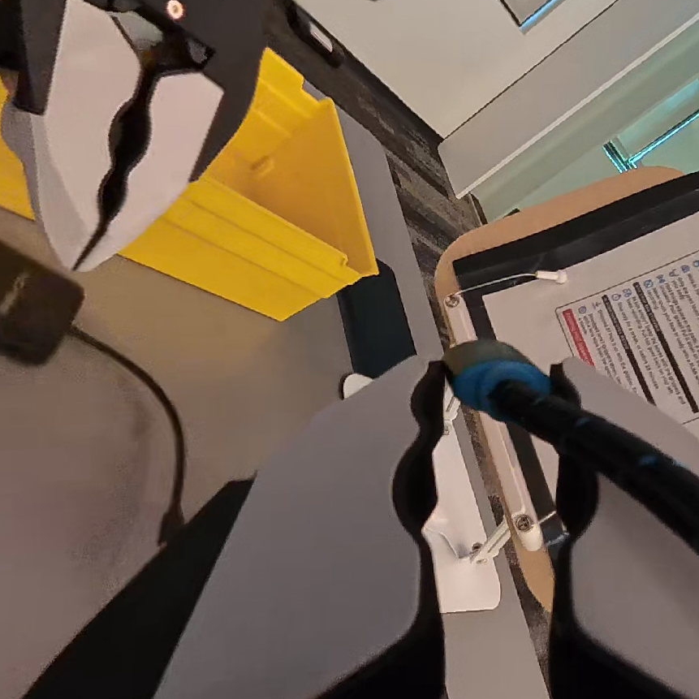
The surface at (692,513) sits 2.8 in from the camera.
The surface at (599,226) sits 20.4 in from the camera.
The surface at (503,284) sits 20.8 in from the camera.
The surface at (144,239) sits 19.2 in from the camera.
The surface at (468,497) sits 25.6 in from the camera.
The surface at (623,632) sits 2.5 in from the camera.
